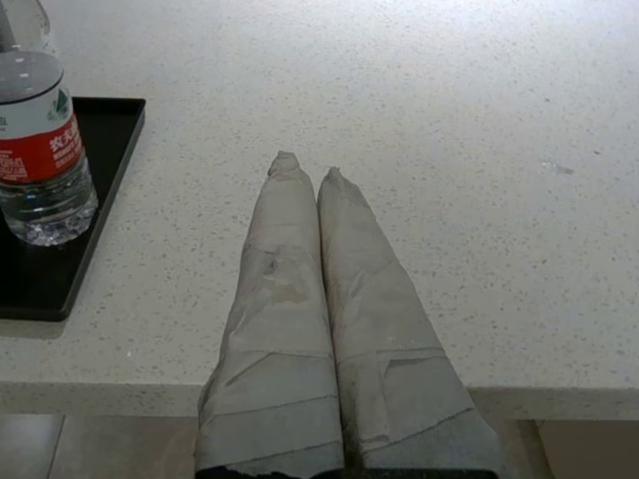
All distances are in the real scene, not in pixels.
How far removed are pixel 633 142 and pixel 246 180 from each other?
1.140 ft

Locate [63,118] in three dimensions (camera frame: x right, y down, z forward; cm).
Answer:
(-15.9, -7.5, 33.8)

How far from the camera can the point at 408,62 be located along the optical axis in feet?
2.015

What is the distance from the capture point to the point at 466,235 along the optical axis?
0.431 meters

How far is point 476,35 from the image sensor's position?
0.671 meters

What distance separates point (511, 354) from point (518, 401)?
0.027m

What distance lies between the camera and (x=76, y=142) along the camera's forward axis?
1.178 ft

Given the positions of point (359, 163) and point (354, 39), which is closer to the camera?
point (359, 163)

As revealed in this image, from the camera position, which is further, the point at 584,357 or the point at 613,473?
the point at 613,473

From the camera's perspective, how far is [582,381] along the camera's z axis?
1.149 feet

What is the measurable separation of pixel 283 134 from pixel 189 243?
0.505ft

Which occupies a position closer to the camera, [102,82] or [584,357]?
[584,357]

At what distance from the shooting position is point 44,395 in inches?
12.72

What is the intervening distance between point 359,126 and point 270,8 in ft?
0.899

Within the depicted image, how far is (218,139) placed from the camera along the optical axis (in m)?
0.498

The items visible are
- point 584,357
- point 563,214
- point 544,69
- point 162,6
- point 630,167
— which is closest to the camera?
point 584,357

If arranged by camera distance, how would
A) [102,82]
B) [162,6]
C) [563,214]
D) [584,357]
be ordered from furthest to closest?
[162,6] → [102,82] → [563,214] → [584,357]

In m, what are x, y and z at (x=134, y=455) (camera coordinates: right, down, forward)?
(-0.362, 0.424, 1.085)

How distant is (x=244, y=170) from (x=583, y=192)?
274 mm

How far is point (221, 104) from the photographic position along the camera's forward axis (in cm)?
53.8

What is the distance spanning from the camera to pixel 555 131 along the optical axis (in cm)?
53.7

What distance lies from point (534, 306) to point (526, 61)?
1.142 ft

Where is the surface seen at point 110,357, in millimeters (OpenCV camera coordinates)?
(-127, 71, 333)
